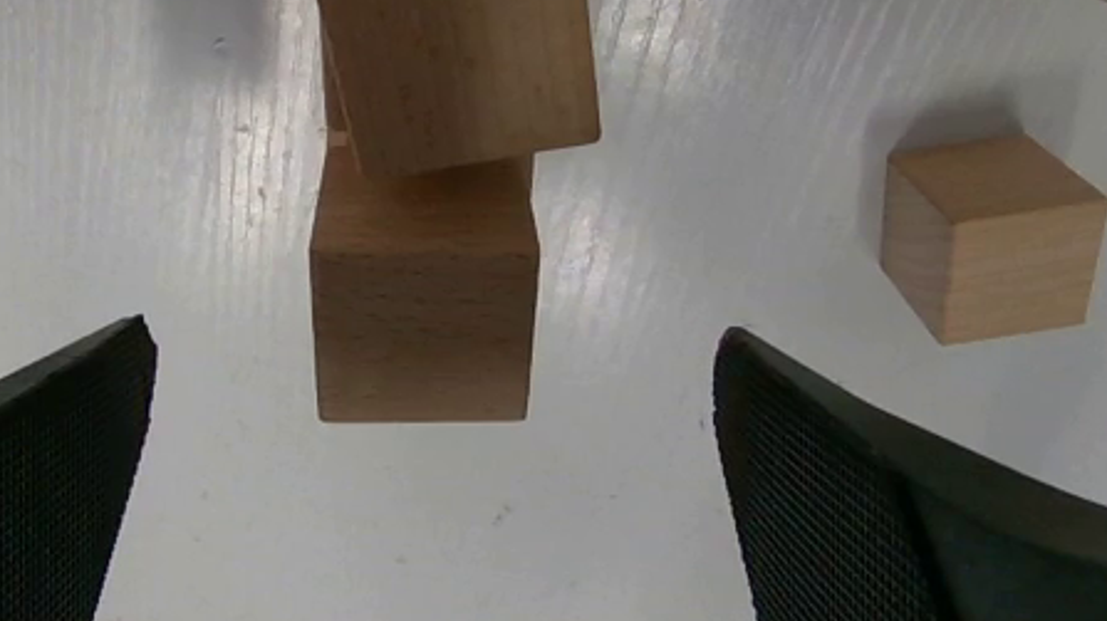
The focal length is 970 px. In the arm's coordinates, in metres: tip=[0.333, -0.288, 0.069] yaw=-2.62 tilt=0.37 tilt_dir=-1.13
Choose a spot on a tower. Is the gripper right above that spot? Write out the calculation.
Tower: at (419, 298)
Spot straight below the gripper: (428, 338)
Offset right in the image ≈ -0.002 m
Offset up in the image ≈ 0.017 m
Image right, in the arm's axes = (cos(yaw), sin(yaw)) = (cos(-2.62), sin(-2.62)) = (-0.867, -0.498)
Image up, in the arm's axes = (-sin(yaw), cos(yaw)) = (0.498, -0.867)
Move = offset right · image right + offset up · image up = -0.002 · (-0.867, -0.498) + 0.017 · (0.498, -0.867) = (0.010, -0.014) m
Goal = tip + move = (0.333, -0.288) + (0.010, -0.014) = (0.343, -0.302) m
Length of the move = √(0.010² + (-0.014)²) = 0.017 m
Lined up (within 0.02 m)? 0.017 < 0.02, so yes
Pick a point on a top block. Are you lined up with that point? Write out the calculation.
Top block: at (454, 8)
Spot straight below the gripper: (428, 338)
Offset right in the image ≈ 0.003 m
Offset up in the image ≈ 0.056 m
Image right, in the arm's axes = (cos(yaw), sin(yaw)) = (cos(-2.62), sin(-2.62)) = (-0.867, -0.498)
Image up, in the arm's axes = (-sin(yaw), cos(yaw)) = (0.498, -0.867)
Move = offset right · image right + offset up · image up = 0.003 · (-0.867, -0.498) + 0.056 · (0.498, -0.867) = (0.025, -0.050) m
Goal = tip + move = (0.333, -0.288) + (0.025, -0.050) = (0.358, -0.338) m
Length of the move = √(0.025² + (-0.050)²) = 0.056 m
Lined up (within 0.02 m)? 0.056 ≥ 0.02, so no
